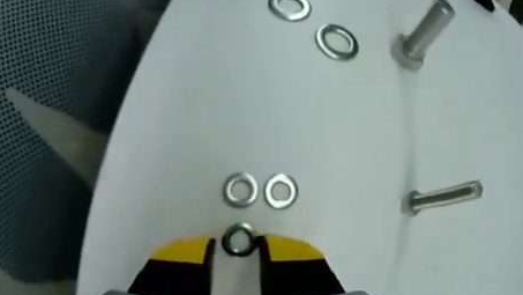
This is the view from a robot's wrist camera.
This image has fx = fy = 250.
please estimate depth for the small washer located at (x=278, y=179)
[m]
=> 0.133
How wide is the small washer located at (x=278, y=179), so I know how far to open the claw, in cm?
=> 1.9
